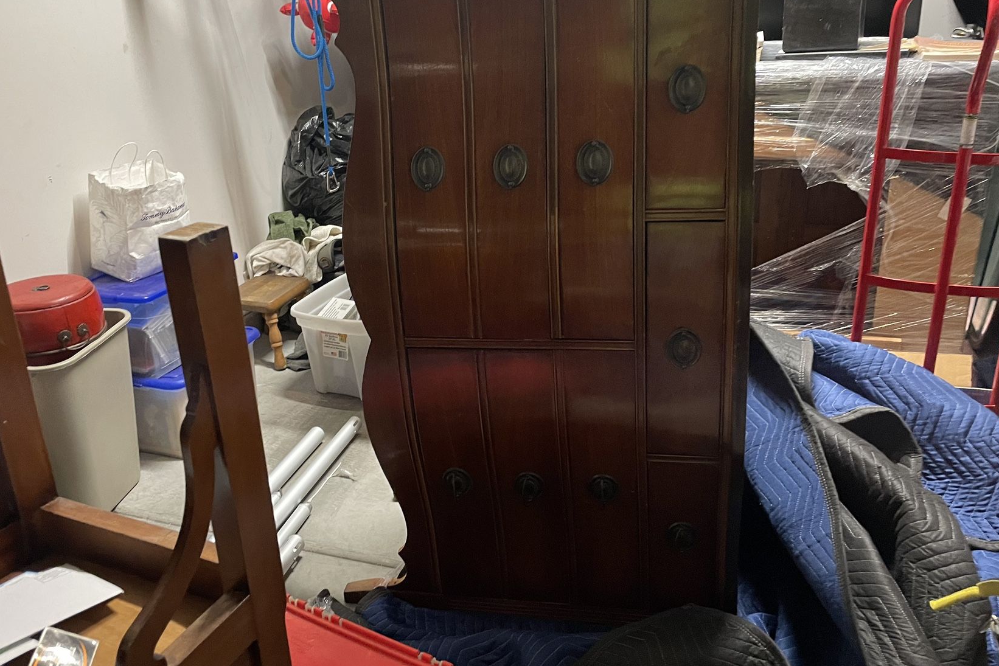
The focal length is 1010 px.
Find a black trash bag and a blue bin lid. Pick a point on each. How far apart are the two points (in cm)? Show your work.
Black trash bag: pixel (316, 166), depth ≈ 291.7 cm
Blue bin lid: pixel (131, 289), depth ≈ 213.3 cm
Offset in the image plane ≈ 44.0 cm
Depth offset = 291.7 - 213.3 = 78.4 cm
Distance = sqrt(offset in the image plane^2 + depth offset^2) = sqrt(44.0^2 + 78.4^2) = 89.9 cm
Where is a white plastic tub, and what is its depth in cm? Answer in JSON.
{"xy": [91, 418], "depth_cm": 193.0}
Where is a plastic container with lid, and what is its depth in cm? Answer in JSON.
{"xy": [166, 407], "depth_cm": 216.3}
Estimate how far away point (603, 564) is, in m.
1.542
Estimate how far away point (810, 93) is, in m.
2.344
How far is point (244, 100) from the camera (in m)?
2.709
